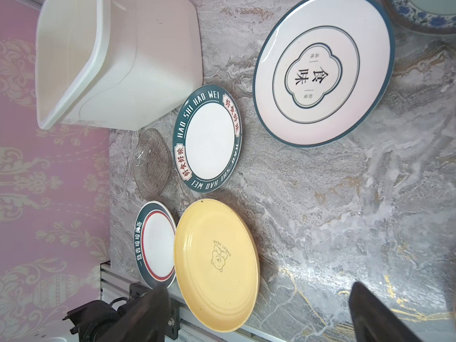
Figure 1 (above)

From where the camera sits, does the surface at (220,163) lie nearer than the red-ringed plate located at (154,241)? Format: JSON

{"answer": true}

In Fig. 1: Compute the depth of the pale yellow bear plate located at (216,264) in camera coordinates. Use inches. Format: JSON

{"answer_in": 15.2}

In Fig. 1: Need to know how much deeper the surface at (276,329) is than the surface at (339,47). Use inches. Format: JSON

{"answer_in": 2.1}

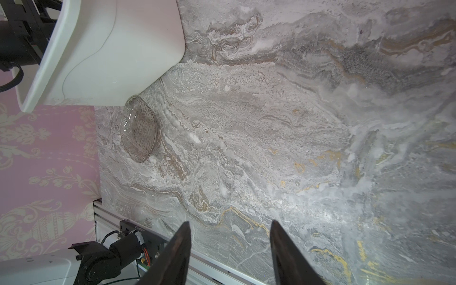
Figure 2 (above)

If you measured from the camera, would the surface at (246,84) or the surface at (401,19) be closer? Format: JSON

{"answer": "surface at (401,19)"}

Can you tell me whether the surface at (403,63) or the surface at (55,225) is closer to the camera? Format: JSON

{"answer": "surface at (403,63)"}

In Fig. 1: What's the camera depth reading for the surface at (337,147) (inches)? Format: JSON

{"answer_in": 9.9}

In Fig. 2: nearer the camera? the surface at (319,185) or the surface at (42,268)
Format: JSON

{"answer": "surface at (319,185)"}

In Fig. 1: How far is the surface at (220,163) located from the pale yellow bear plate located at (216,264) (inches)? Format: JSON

{"answer_in": 6.6}

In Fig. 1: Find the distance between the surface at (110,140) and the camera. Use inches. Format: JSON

{"answer_in": 28.1}

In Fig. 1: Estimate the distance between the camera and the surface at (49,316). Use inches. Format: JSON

{"answer_in": 25.9}

